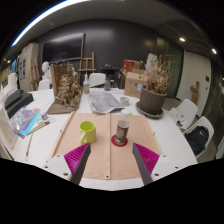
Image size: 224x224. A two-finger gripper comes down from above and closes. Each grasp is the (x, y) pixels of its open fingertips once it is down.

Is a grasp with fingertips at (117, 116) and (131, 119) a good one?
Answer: Yes

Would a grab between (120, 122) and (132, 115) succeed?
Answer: Yes

